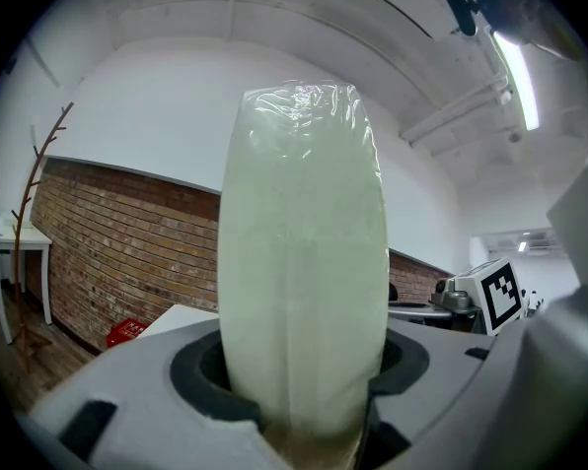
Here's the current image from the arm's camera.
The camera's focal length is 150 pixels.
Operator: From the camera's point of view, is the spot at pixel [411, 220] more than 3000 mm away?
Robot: no
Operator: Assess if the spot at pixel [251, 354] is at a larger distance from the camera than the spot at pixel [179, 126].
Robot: no
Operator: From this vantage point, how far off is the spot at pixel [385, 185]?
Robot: 1104 mm
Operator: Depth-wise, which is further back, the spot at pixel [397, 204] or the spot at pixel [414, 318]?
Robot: the spot at pixel [397, 204]
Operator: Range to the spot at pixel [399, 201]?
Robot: 1148 mm
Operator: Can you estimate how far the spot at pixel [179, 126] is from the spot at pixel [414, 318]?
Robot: 1228 mm
